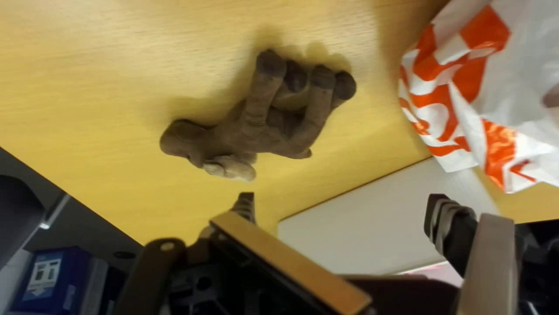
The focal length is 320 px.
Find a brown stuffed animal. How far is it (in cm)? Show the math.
Location: (245, 136)
Edges: (202, 169), (330, 69)
Apparent size = sqrt((330 - 202)**2 + (169 - 69)**2) = 162 px
True size ~ 19.0 cm
Depth = focal length * true size / apparent size = 320 * 19.0 / 162 = 37.5 cm
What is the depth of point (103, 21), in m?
0.299
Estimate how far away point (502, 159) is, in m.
0.281
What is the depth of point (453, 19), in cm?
23.9
